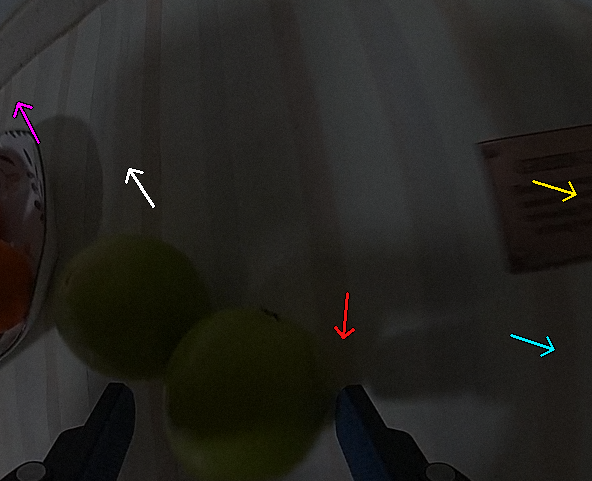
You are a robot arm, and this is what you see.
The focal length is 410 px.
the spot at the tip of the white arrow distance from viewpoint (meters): 0.20
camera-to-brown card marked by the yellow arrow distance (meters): 0.12
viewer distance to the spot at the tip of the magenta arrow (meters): 0.28
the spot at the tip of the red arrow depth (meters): 0.14
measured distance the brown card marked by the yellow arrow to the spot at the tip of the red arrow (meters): 0.10
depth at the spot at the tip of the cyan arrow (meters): 0.11
